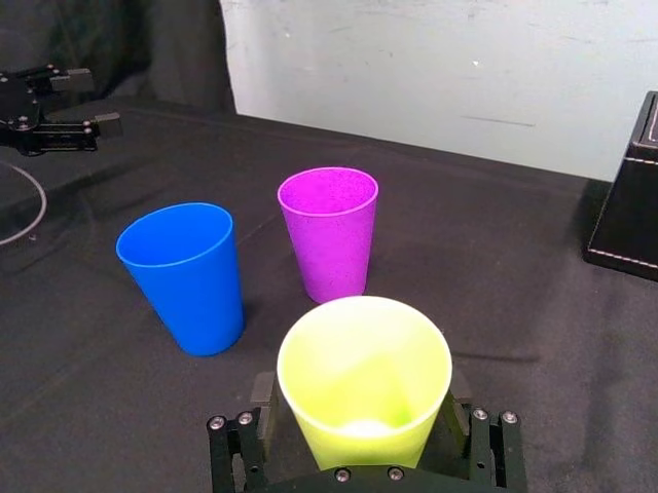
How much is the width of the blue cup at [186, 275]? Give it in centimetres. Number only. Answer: 5.7
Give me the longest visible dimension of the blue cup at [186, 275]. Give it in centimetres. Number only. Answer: 9.4
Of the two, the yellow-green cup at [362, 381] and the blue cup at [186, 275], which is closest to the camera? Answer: yellow-green cup
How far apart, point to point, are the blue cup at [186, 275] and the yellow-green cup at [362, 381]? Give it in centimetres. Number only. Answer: 10.4
